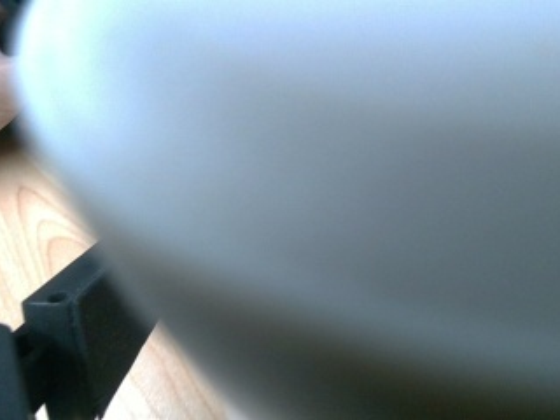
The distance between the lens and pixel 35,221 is 13.4 cm.
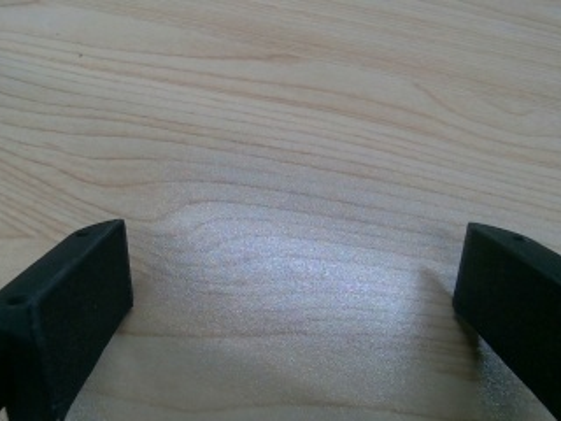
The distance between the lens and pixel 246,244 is 7.8 cm.
